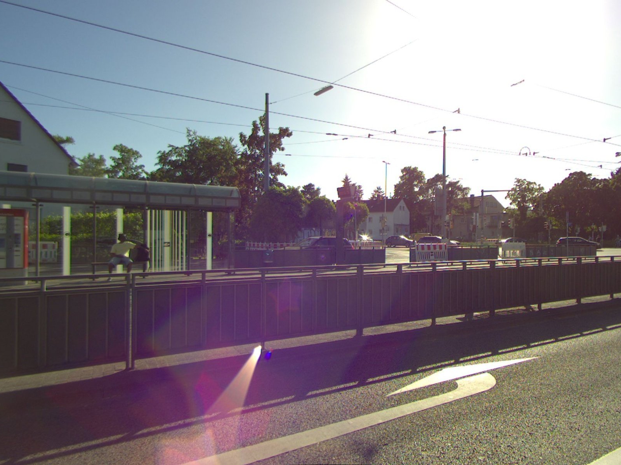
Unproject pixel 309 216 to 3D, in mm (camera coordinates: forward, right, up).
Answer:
(27255, -19, 1104)

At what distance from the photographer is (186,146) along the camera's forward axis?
180 feet

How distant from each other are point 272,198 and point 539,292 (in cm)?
1909

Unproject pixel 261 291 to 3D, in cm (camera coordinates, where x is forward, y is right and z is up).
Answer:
(459, -58, -67)

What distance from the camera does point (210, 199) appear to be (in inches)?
490

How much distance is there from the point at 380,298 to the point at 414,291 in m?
0.62

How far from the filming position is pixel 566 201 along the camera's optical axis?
68471 mm

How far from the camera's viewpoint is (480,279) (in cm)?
649

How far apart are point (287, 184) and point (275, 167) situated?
5007 mm

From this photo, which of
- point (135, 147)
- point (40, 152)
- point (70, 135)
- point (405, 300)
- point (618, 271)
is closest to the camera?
point (405, 300)

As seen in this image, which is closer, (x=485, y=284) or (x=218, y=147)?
(x=485, y=284)

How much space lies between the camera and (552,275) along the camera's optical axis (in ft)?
24.6

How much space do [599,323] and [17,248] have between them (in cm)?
1373

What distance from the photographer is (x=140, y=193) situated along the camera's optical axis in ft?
37.9

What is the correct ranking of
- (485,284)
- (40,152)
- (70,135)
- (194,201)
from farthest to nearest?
(70,135), (40,152), (194,201), (485,284)

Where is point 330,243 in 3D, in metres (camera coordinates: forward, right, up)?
(16.21, 0.87, -0.47)

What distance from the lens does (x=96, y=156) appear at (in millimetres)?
51584

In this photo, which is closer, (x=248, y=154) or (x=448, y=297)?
(x=448, y=297)

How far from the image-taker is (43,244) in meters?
19.6

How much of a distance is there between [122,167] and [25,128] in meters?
15.3

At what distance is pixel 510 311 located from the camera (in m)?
6.72

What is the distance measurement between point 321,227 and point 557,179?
210 ft

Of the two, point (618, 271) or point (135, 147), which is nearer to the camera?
point (618, 271)
